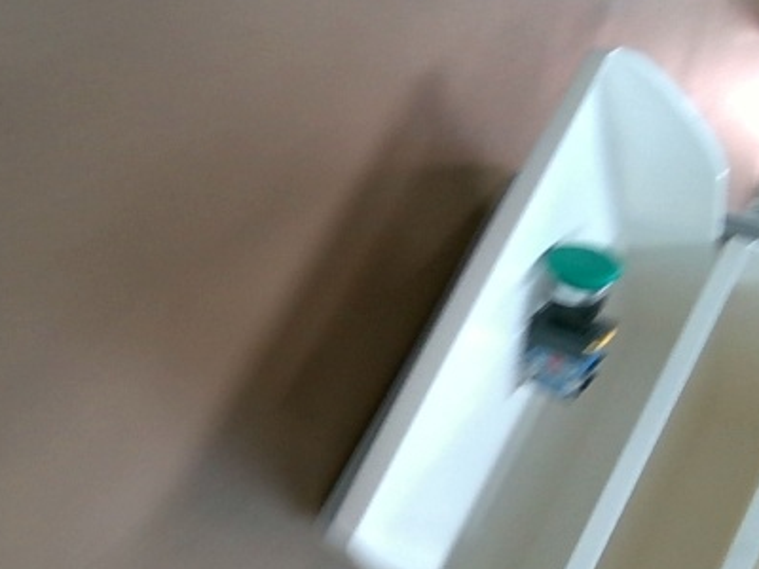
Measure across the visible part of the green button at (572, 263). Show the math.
Physical span ~ 4.1 cm
Edges: (545, 256), (616, 276)
Apparent span = sqrt((616 - 545)**2 + (276 - 256)**2) = 74 px
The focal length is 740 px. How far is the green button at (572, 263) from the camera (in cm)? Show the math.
Depth = focal length * physical span / apparent span = 740 * 4.1 / 74 = 41.0 cm
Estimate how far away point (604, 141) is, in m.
0.409
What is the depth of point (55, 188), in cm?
23.5
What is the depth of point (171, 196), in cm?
27.4
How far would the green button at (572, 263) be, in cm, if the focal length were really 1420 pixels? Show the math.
Depth = focal length * physical span / apparent span = 1420 * 4.1 / 74 = 78.7 cm
